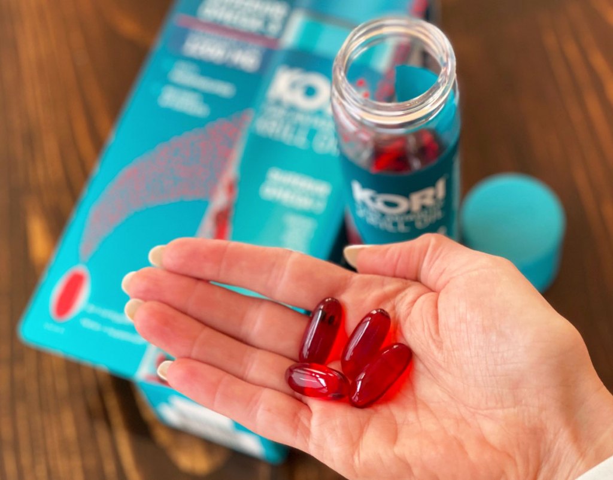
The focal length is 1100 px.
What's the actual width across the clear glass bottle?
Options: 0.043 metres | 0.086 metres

0.043 metres

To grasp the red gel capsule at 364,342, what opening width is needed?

0.011 metres

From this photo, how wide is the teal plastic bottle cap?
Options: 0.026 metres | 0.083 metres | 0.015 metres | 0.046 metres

0.046 metres

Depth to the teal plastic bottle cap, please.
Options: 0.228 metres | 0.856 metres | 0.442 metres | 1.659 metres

0.442 metres

